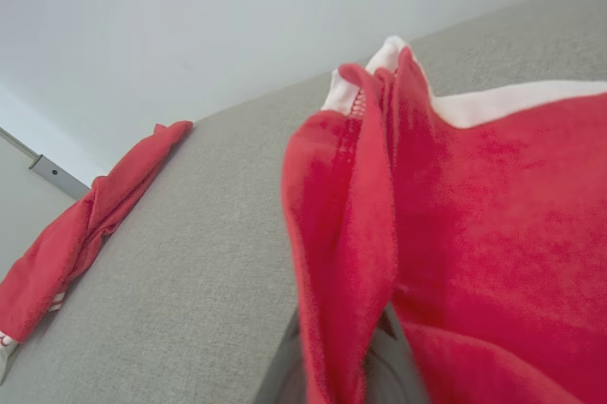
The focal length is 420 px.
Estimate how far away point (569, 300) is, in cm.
14.2
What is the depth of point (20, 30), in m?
0.72
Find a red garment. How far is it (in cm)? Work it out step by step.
Location: (60, 255)
Edge pixels: (70, 206), (106, 237)
Apparent size = √((106 - 70)² + (237 - 206)²) = 48 px
Real size ≈ 4.8 cm
Depth = focal length × real size / apparent size = 420 × 4.8 / 48 = 42.0 cm
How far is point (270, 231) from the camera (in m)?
0.26
